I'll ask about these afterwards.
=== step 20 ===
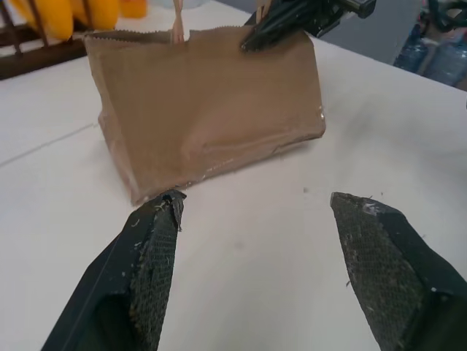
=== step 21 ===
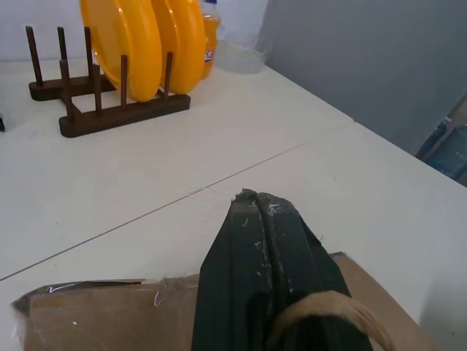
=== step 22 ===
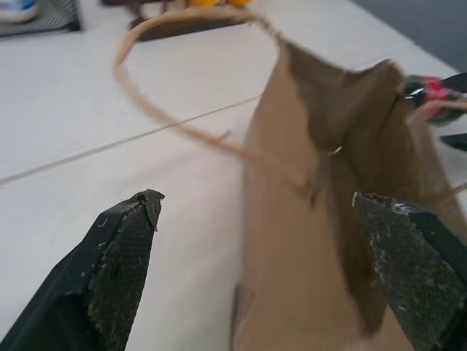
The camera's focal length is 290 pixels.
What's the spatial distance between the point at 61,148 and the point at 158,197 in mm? 220 millimetres
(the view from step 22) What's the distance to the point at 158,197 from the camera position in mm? 105 millimetres
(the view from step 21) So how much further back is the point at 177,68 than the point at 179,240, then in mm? 118 millimetres
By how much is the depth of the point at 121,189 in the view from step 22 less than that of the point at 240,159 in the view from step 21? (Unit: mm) 152 millimetres
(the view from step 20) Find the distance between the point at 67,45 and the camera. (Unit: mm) 405 millimetres
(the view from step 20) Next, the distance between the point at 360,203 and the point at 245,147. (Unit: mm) 201 millimetres
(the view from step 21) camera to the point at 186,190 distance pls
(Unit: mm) 343 millimetres
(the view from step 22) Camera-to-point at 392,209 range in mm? 82 millimetres
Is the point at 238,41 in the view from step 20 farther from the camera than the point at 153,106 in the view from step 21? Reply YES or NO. NO
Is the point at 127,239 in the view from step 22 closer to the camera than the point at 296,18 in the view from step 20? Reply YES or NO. YES
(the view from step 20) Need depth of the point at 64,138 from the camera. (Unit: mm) 299 millimetres
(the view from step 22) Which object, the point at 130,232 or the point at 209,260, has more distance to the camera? the point at 209,260
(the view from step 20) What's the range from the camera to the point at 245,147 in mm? 281 millimetres
